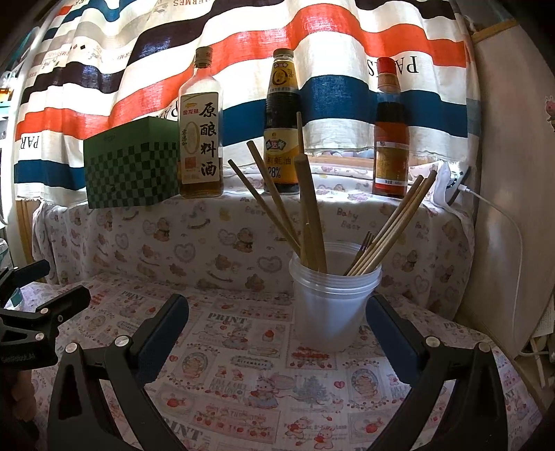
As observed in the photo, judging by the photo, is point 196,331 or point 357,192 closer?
point 196,331

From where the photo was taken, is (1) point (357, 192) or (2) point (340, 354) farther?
(1) point (357, 192)

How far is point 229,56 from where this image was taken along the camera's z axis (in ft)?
0.845

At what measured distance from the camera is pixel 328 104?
0.240m

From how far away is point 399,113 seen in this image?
0.268 meters

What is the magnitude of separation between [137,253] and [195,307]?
5.90 inches

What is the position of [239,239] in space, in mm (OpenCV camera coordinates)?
(-55, 8, 301)

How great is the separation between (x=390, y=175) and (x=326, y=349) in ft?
0.889

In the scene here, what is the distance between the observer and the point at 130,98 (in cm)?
28.5

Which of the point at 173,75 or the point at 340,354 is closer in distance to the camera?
the point at 340,354

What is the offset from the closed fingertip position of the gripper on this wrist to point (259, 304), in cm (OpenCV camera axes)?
(-2.8, 6.6, 17.1)

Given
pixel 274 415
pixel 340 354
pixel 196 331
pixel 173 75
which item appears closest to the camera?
pixel 274 415

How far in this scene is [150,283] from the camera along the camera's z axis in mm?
333

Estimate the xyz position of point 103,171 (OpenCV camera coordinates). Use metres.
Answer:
(-0.292, -0.105, 0.256)

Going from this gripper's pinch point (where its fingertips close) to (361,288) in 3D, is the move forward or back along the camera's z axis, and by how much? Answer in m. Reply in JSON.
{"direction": "forward", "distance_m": 0.046}

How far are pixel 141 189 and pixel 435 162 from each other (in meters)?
0.498

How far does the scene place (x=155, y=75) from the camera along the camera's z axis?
0.910 ft

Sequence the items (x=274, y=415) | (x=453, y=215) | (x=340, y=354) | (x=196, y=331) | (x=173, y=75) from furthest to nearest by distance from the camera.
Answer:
(x=173, y=75) > (x=453, y=215) > (x=196, y=331) > (x=340, y=354) > (x=274, y=415)

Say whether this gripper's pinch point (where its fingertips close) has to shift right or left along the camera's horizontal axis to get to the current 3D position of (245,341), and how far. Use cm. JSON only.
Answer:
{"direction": "left", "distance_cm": 3.9}

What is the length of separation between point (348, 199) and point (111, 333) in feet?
1.250

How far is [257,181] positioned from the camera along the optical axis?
15.18 inches

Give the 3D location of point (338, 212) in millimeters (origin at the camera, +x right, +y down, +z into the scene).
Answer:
(83, -29, 281)

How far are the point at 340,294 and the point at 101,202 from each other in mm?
393

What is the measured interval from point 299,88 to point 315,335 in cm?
34.0

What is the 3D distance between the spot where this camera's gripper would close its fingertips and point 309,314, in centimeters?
9.0

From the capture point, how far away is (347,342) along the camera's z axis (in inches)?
8.24

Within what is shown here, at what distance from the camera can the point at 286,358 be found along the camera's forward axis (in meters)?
0.203
